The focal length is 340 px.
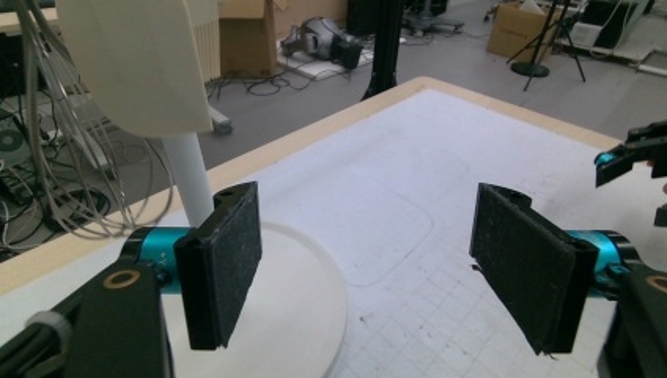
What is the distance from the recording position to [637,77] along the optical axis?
8.223 ft

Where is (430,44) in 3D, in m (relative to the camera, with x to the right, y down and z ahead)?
(0.869, -1.270, 3.023)

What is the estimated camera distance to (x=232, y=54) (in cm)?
221.2

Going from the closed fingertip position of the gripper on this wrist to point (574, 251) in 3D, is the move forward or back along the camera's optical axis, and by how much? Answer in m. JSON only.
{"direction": "back", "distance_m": 0.049}

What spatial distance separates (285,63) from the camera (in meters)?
2.455

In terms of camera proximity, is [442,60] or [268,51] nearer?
[268,51]

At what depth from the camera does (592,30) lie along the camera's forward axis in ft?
9.155

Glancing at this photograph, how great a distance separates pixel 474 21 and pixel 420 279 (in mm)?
4168

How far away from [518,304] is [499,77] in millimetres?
2759

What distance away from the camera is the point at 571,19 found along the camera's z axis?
9.480 feet

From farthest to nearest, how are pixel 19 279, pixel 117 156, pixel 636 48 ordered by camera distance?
1. pixel 636 48
2. pixel 117 156
3. pixel 19 279

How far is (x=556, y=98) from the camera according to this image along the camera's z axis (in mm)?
2195

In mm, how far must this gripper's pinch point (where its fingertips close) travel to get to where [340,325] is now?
203

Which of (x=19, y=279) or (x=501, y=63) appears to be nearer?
(x=19, y=279)

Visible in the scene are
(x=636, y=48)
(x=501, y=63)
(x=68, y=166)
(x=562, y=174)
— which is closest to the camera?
(x=562, y=174)

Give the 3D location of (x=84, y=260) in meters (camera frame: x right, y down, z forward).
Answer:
(-0.251, 0.074, 0.341)

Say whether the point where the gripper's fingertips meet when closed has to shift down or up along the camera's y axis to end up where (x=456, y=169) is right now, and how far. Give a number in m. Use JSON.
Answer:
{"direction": "up", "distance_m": 0.032}

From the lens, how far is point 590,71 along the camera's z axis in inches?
102.49

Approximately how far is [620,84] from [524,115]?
2509 mm

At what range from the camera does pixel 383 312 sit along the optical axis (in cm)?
30.5

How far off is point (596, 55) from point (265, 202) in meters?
3.531

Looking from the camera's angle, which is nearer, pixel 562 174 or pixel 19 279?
pixel 19 279

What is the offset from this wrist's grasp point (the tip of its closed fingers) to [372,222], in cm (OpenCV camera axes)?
(3.5, 3.4, 28.1)

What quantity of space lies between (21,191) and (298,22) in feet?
7.530

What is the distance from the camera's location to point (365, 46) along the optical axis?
9.369 feet

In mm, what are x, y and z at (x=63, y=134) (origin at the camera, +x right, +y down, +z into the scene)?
(-1312, -258, 1647)

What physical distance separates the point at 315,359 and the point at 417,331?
0.302 ft
